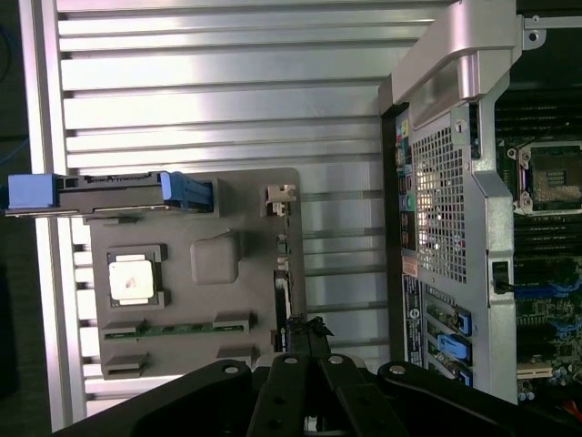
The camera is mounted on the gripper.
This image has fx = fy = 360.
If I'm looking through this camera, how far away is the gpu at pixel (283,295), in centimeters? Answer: 29.9 cm
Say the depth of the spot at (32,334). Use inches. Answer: 48.9 in
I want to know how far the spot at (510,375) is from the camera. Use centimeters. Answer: 21.7 cm
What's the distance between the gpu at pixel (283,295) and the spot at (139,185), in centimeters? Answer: 14.4 cm
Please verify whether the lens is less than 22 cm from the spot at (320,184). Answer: no
